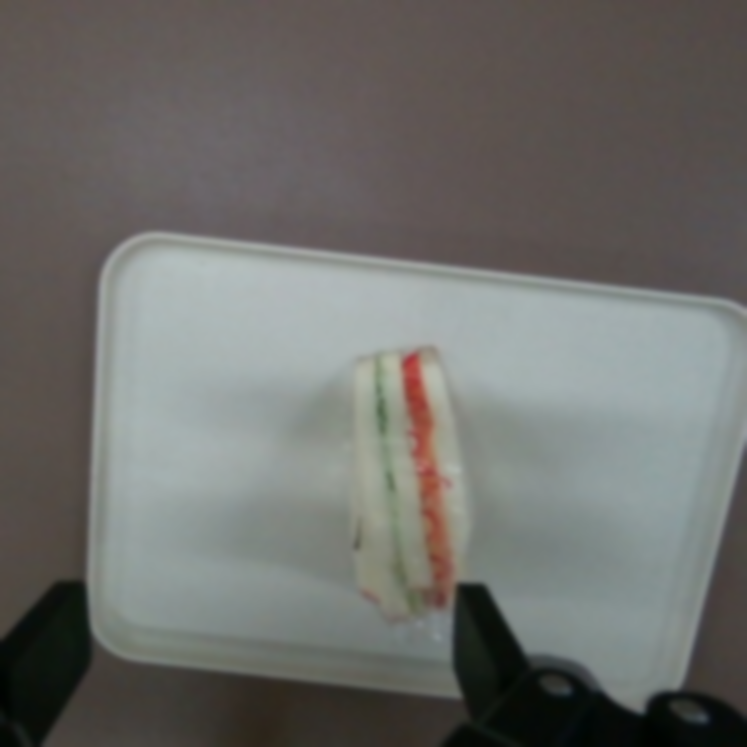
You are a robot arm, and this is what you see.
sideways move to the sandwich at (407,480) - right 0.057 m
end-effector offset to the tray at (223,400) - left 0.046 m / up 0.012 m / forward 0.212 m
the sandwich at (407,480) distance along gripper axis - 0.160 m
